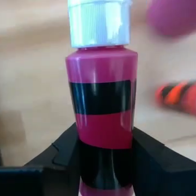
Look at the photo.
camera depth of the magenta paint bottle at (x=101, y=103) - 0.074m
Distance (the magenta paint bottle at (x=101, y=103), the point at (x=137, y=8)) - 0.178m
Distance (the point at (x=176, y=137), the point at (x=159, y=27)) - 0.130m
depth of the point at (x=16, y=31) - 0.199m
the point at (x=73, y=136)/the point at (x=159, y=27) farther from lens - the point at (x=159, y=27)
the point at (x=111, y=144) depth value - 0.079m
which farther the point at (x=86, y=100) or the point at (x=137, y=8) - the point at (x=137, y=8)
depth to the point at (x=176, y=137) - 0.220m
